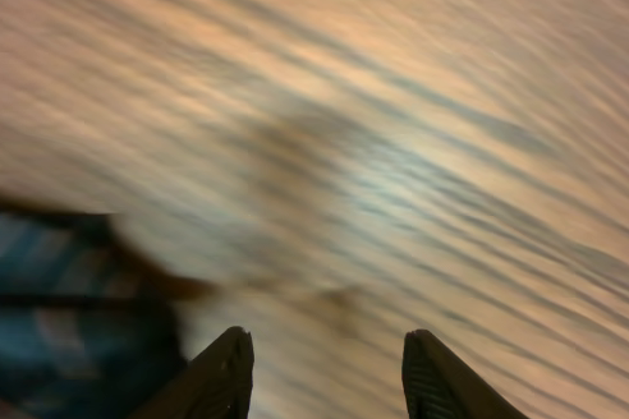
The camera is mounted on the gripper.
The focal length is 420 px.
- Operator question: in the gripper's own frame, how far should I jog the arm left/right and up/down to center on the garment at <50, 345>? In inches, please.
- left by 3.3 inches, down by 0.9 inches
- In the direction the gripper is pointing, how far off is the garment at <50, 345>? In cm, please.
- 2.4 centimeters
